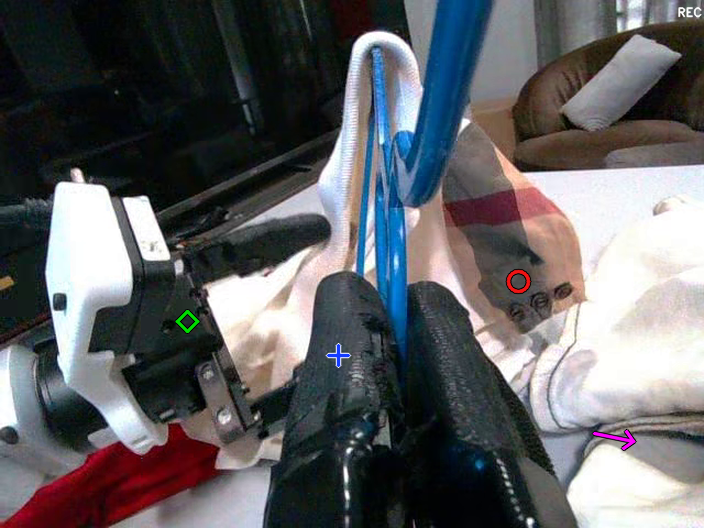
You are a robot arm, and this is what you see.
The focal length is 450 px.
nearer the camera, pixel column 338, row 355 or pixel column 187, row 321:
pixel column 338, row 355
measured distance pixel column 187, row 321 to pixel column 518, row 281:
18.2 cm
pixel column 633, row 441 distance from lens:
21.7 cm
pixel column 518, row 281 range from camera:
25.8 cm
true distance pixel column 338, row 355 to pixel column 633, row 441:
22.1 cm
